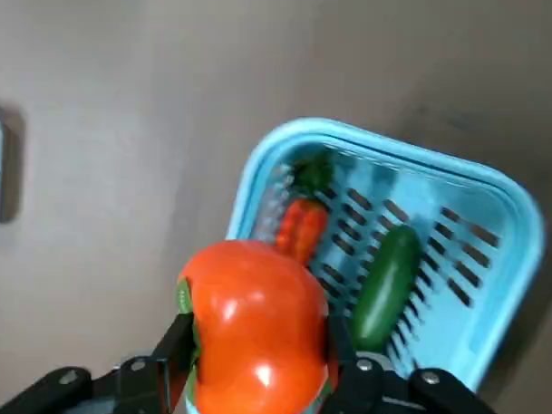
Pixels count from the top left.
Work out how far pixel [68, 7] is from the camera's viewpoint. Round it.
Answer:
0.38 m.
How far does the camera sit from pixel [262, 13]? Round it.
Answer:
0.36 m.
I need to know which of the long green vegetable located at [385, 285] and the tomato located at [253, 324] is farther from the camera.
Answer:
The long green vegetable.
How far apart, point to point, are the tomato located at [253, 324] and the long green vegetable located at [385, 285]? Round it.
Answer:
0.25 m.
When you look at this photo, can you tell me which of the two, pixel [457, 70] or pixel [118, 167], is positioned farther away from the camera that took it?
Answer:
Pixel [118, 167].
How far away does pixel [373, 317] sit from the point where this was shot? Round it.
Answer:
0.36 m.
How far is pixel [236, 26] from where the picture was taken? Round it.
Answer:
0.36 m.
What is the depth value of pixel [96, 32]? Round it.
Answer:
0.38 m.
